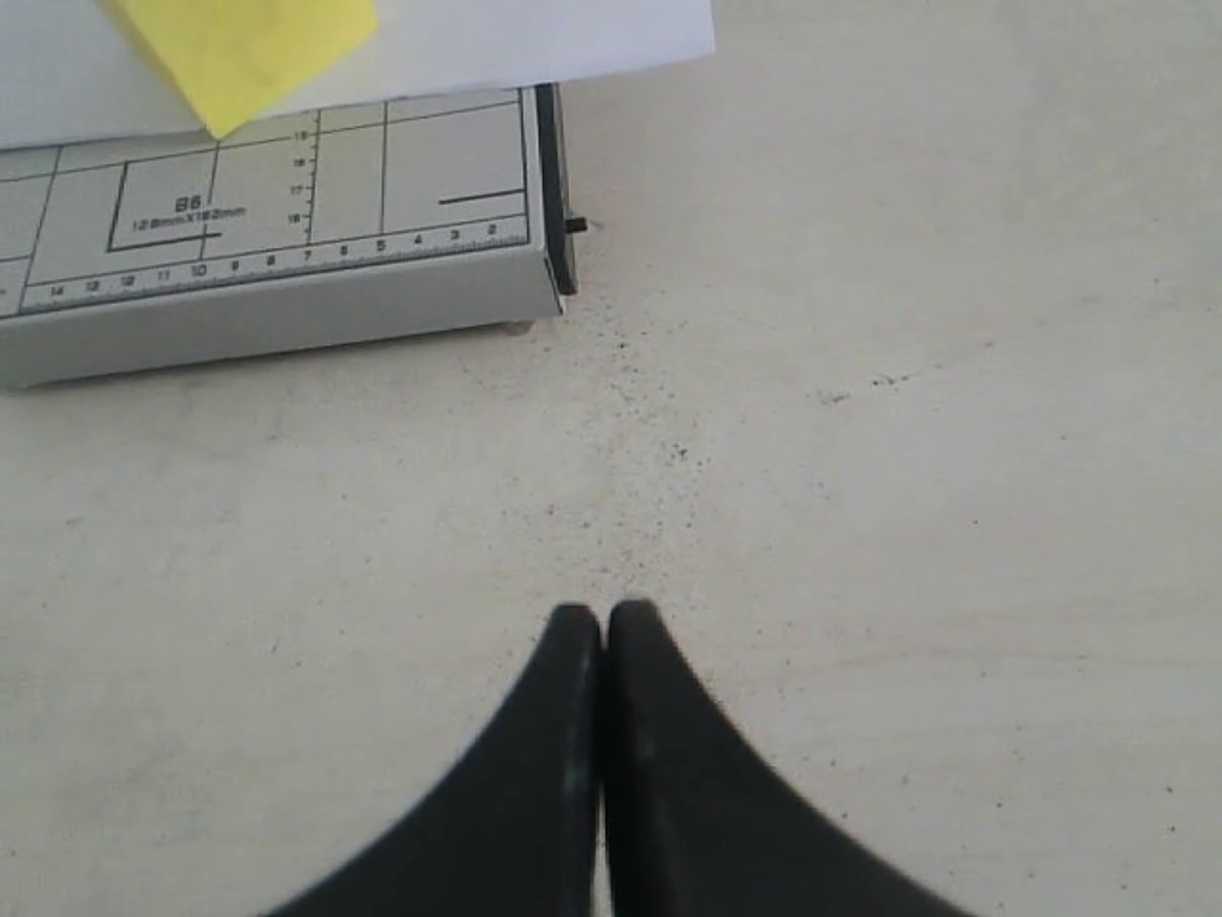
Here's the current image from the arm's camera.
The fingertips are 11.2 cm off the table.
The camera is 23.2 cm above the table.
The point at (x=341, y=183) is 3.8 cm above the table.
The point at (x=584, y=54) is 3.9 cm above the table.
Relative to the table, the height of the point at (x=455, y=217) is 3.8 cm.
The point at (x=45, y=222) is 3.9 cm above the table.
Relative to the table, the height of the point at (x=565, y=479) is 0.0 cm.
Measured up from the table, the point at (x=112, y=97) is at 4.0 cm.
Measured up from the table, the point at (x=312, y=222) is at 3.8 cm.
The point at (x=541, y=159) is 3.6 cm above the table.
